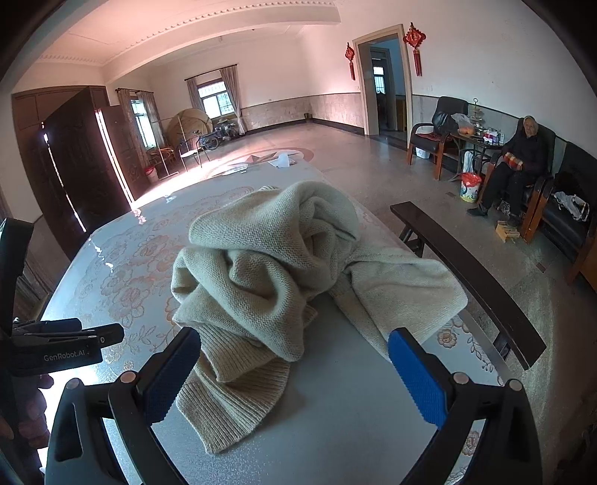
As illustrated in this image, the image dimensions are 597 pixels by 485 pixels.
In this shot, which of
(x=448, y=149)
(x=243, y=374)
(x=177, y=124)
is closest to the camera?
(x=243, y=374)

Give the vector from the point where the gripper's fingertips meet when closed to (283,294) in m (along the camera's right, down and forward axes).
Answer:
(-0.009, -0.009, 0.057)

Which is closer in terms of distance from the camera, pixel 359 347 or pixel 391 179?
pixel 359 347

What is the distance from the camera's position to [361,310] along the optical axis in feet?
0.859

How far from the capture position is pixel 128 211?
8.586ft

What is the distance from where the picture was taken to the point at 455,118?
1.781 m

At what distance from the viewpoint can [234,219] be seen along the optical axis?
8.08 inches

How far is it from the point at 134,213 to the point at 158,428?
2.807 ft

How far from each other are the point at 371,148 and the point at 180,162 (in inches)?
175.98

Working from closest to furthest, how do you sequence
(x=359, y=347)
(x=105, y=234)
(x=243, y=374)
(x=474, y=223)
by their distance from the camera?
(x=243, y=374) → (x=359, y=347) → (x=105, y=234) → (x=474, y=223)

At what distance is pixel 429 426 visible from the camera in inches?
5.82

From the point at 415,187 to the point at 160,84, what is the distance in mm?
7217

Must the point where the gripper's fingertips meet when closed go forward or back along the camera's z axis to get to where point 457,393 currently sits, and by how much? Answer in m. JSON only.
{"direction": "back", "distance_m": 0.076}

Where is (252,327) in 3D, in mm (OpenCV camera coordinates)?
(-34, 55, 183)

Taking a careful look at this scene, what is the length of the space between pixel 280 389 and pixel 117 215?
354.3 centimetres

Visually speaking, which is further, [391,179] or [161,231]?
[391,179]

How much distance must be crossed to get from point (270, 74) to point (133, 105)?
4.000m

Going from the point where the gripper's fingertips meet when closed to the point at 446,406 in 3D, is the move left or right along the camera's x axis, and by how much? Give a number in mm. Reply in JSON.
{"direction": "right", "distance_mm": 48}

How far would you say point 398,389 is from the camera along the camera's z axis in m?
0.188

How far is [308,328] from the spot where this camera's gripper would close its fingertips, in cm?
14.5

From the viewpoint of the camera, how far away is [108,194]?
91.71 inches

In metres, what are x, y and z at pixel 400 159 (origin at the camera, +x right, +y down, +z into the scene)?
(1.702, -1.620, 3.118)

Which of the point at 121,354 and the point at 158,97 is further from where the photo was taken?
the point at 158,97

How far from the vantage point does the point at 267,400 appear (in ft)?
0.635

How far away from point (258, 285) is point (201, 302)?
8.1 cm

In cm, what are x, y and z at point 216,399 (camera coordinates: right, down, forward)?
(-8.0, 14.4, 19.8)

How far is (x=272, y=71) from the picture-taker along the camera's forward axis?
512.3 cm
